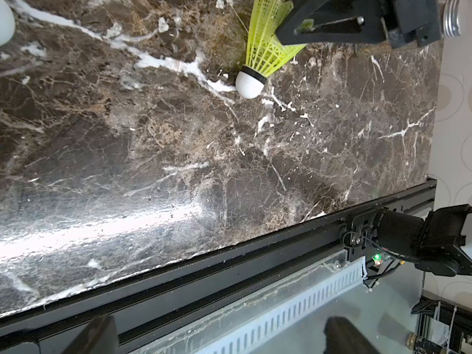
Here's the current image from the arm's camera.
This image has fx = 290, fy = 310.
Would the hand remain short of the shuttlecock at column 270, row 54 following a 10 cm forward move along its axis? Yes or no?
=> Yes
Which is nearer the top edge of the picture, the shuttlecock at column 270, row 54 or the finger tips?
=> The shuttlecock at column 270, row 54
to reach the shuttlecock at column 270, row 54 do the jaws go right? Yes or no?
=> Yes
